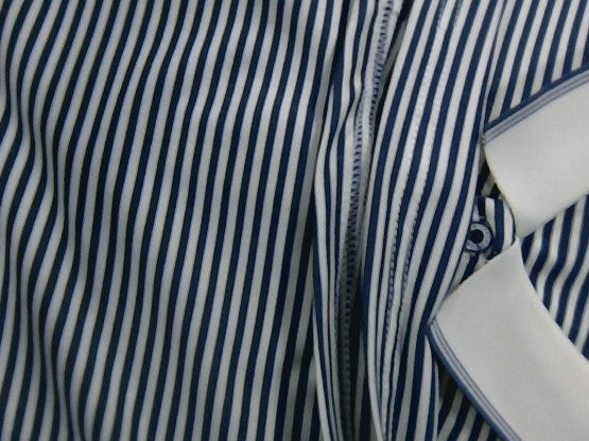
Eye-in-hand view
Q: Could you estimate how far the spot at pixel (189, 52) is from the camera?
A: About 7.2 inches from the camera.
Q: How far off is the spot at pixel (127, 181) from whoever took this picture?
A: Roughly 6.9 inches.
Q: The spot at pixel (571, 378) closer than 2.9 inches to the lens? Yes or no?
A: No.
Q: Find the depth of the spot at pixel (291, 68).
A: Around 7.3 inches.
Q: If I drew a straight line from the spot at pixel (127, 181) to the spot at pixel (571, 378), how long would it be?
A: Just about 6.7 inches.
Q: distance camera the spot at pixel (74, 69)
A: Close to 7.1 inches.
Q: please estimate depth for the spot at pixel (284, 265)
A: The camera is 6.9 inches from the spot at pixel (284, 265).
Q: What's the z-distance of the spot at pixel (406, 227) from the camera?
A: Somewhere near 6.8 inches.
